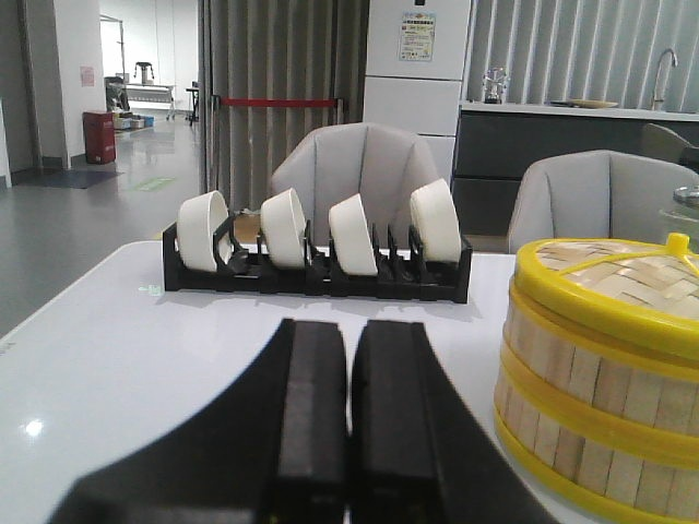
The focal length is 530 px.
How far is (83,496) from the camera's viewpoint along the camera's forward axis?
0.06 m

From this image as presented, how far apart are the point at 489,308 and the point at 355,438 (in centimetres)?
65.9

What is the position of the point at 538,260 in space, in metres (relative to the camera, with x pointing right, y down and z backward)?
(0.148, 0.018, -0.423)

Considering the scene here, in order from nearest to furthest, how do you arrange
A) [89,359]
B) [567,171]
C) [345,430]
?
[345,430]
[89,359]
[567,171]

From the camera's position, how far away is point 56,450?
0.41 m

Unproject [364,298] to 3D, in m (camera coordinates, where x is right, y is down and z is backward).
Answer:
(0.019, 0.082, -0.719)

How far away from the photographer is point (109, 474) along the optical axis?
6.6 cm

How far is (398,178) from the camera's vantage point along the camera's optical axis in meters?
1.53

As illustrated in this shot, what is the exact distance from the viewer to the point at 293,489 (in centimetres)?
7.3

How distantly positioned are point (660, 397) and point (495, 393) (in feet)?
0.53

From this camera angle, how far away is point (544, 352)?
1.258 ft

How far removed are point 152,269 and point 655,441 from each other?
26.10 inches

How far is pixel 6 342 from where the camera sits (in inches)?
22.05

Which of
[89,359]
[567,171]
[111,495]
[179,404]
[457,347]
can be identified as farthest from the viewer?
[567,171]

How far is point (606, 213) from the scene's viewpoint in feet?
3.68

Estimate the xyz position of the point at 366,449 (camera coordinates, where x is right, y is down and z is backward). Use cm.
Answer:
(0.2, 3.1, -7.9)

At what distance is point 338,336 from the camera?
0.11 meters

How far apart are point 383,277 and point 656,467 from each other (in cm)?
42.6

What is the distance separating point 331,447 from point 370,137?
1533 millimetres

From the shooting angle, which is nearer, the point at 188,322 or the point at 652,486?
the point at 652,486

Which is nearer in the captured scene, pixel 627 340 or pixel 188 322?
pixel 627 340

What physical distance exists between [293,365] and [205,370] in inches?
18.16

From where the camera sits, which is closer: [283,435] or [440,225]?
[283,435]
